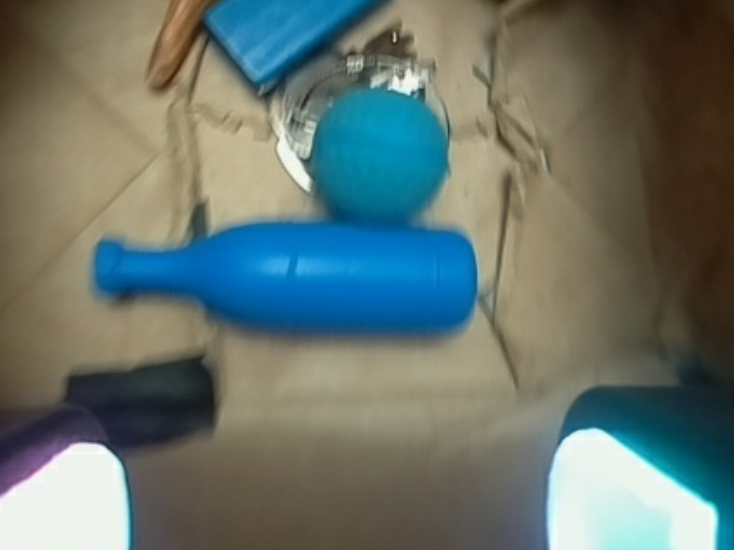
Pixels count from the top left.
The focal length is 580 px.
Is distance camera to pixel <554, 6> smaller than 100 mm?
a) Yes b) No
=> b)
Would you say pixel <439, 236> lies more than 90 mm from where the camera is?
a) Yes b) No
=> a)
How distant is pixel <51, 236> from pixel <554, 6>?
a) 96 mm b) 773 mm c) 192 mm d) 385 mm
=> c)
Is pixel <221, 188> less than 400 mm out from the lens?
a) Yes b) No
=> a)
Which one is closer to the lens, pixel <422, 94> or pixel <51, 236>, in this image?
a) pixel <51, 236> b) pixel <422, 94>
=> a)
